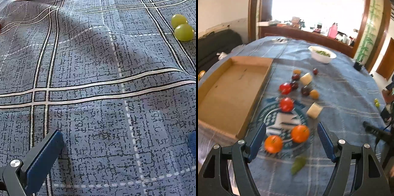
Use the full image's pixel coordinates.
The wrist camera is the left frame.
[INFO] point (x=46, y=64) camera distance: 16.3 centimetres
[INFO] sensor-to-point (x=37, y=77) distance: 15.5 centimetres
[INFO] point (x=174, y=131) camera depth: 10.6 centimetres
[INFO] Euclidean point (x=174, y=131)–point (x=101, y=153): 5.9 centimetres
